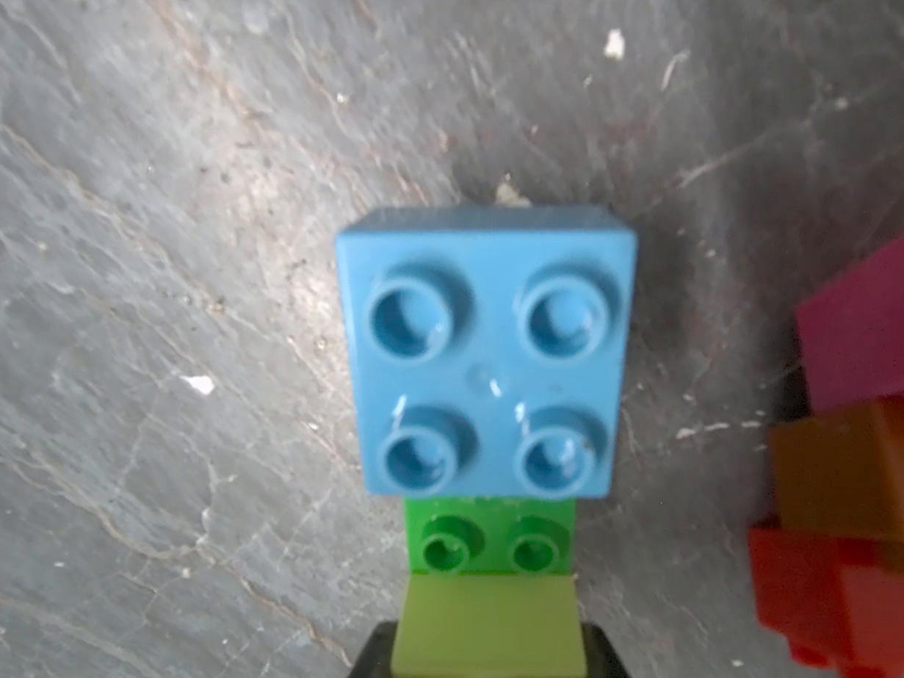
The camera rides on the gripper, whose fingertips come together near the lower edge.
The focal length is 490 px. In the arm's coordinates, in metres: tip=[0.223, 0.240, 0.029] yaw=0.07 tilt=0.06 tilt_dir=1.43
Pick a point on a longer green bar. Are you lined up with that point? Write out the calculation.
Longer green bar: pixel (490, 540)
Going straight down, the gripper lands at: (499, 647)
Offset right in the image ~ -0.003 m
Offset up in the image ~ 0.021 m
Image right, in the arm's axes = (cos(yaw), sin(yaw)) = (cos(0.07), sin(0.07)) = (0.998, 0.070)
Image up, in the arm's axes = (-sin(yaw), cos(yaw)) = (-0.070, 0.998)
Move = offset right * image right + offset up * image up = -0.003 * (0.998, 0.070) + 0.021 * (-0.070, 0.998) = (-0.004, 0.021) m
New position = tip + move = (0.223, 0.240) + (-0.004, 0.021) = (0.219, 0.261) m
Length of the move = sqrt((-0.004)**2 + 0.021**2) = 0.021 m
Lined up (within 0.02 m)? 0.021 >= 0.02, so no
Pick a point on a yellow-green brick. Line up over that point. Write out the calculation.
Yellow-green brick: pixel (490, 629)
Going straight down, the gripper lands at: (499, 647)
Offset right in the image ~ -0.002 m
Offset up in the image ~ 0.013 m
Image right, in the arm's axes = (cos(yaw), sin(yaw)) = (cos(0.07), sin(0.07)) = (0.998, 0.070)
Image up, in the arm's axes = (-sin(yaw), cos(yaw)) = (-0.070, 0.998)
Move = offset right * image right + offset up * image up = -0.002 * (0.998, 0.070) + 0.013 * (-0.070, 0.998) = (-0.003, 0.013) m
New position = tip + move = (0.223, 0.240) + (-0.003, 0.013) = (0.220, 0.253) m
Length of the move = sqrt((-0.003)**2 + 0.013**2) = 0.013 m
Lined up before moving (within 0.02 m)? 0.013 < 0.02, so yes
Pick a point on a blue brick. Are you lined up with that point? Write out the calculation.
Blue brick: pixel (487, 350)
Going straight down, the gripper lands at: (499, 647)
Offset right in the image ~ -0.003 m
Offset up in the image ~ 0.063 m
Image right, in the arm's axes = (cos(yaw), sin(yaw)) = (cos(0.07), sin(0.07)) = (0.998, 0.070)
Image up, in the arm's axes = (-sin(yaw), cos(yaw)) = (-0.070, 0.998)
Move = offset right * image right + offset up * image up = -0.003 * (0.998, 0.070) + 0.063 * (-0.070, 0.998) = (-0.007, 0.063) m
New position = tip + move = (0.223, 0.240) + (-0.007, 0.063) = (0.216, 0.303) m
Length of the move = sqrt((-0.007)**2 + 0.063**2) = 0.063 m
Lined up (within 0.02 m)? 0.063 >= 0.02, so no
